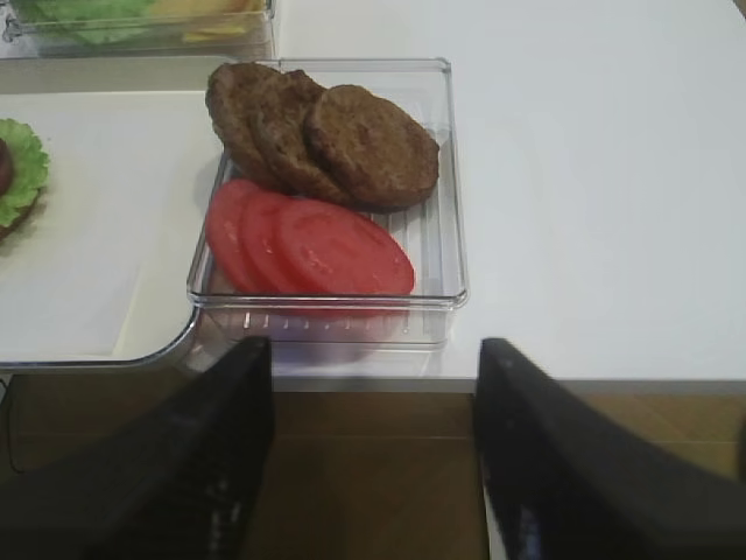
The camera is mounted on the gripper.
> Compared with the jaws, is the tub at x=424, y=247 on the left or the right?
right
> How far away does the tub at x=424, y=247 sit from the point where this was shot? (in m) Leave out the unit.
0.343
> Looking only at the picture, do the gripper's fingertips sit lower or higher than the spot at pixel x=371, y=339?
lower
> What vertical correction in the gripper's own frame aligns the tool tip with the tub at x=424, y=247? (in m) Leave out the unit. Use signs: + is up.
-0.044
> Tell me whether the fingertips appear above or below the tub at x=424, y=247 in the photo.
below
